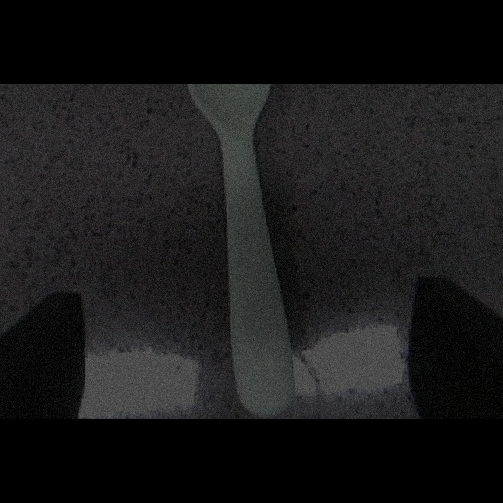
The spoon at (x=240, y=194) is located 0.123 m from the end effector's fingertips.
